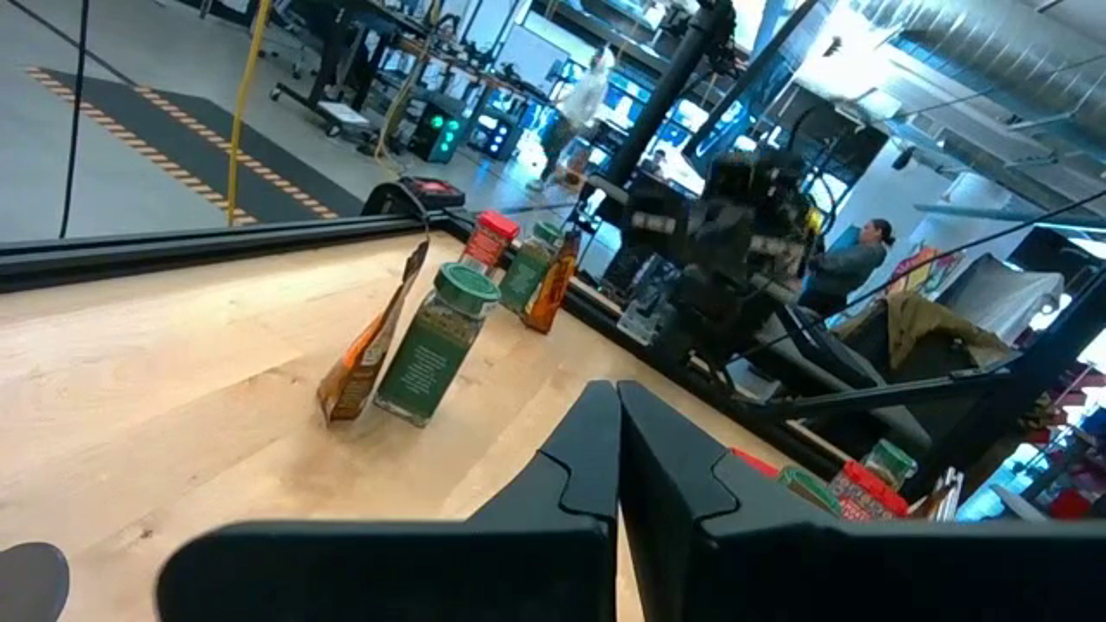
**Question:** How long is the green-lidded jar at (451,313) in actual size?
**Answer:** The maximum extent of the green-lidded jar at (451,313) is roughly 4.3 in.

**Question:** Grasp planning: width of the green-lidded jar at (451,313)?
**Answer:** The real-world width of the green-lidded jar at (451,313) is close to 1.6 in.

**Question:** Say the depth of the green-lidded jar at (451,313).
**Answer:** The photo places the green-lidded jar at (451,313) at a depth of 14.3 in.

